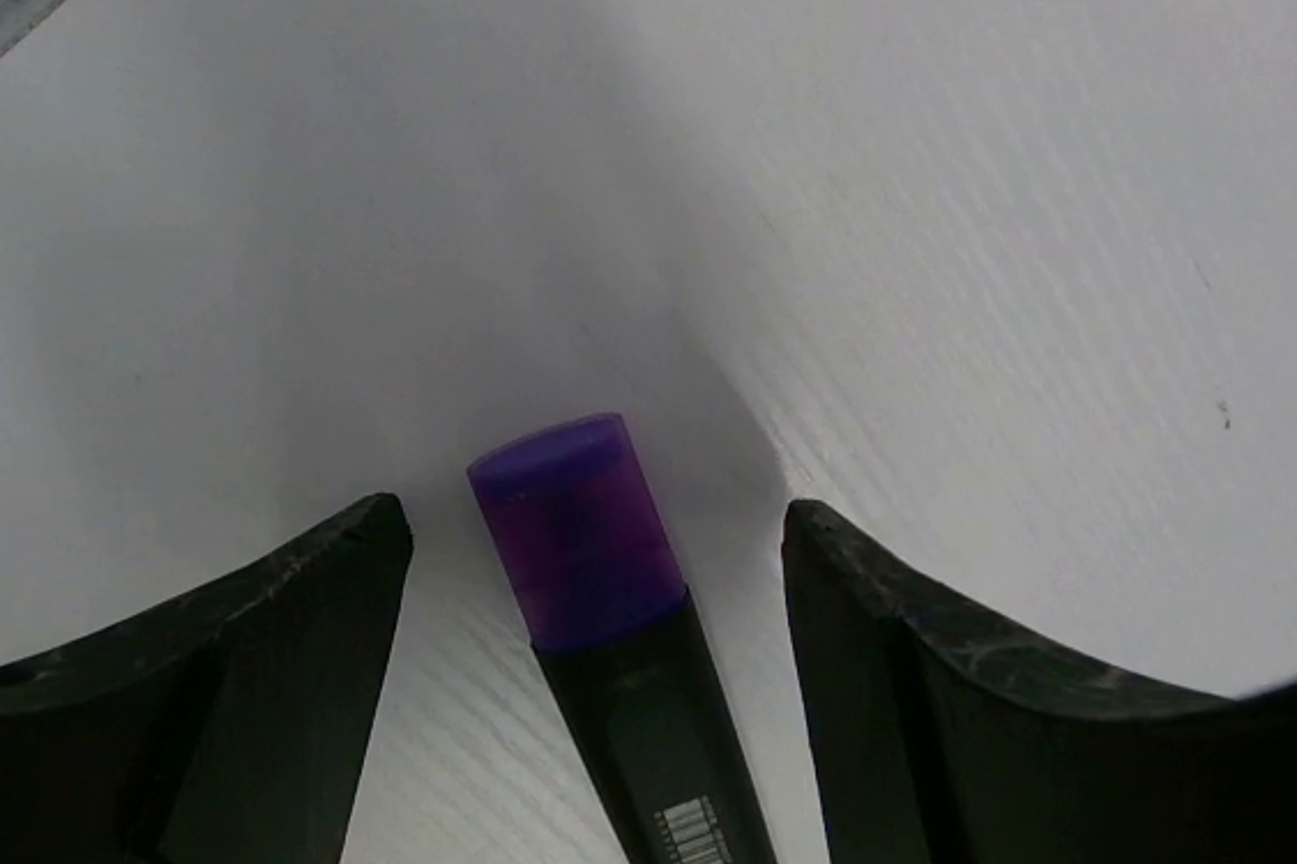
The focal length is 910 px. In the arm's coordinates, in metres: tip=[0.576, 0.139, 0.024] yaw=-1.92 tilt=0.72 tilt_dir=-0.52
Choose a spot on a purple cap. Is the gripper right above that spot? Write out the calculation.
Purple cap: at (579, 535)
Where the gripper would land: (590, 518)
Gap right in the picture: about -0.003 m
Gap up in the picture: about 0.001 m
Picture right, in the arm's axes = (cos(yaw), sin(yaw)) = (cos(-1.92), sin(-1.92)) = (-0.342, -0.940)
Picture up, in the arm's axes = (-sin(yaw), cos(yaw)) = (0.940, -0.342)
Move = gap right * picture right + gap up * picture up = -0.003 * (-0.342, -0.940) + 0.001 * (0.940, -0.342) = (0.002, 0.002) m
New position = tip + move = (0.576, 0.139) + (0.002, 0.002) = (0.578, 0.141) m
Length of the move = sqrt(0.002^2 + 0.002^2) = 0.003 m
Lined up (within 0.02 m)? 0.003 < 0.02, so yes
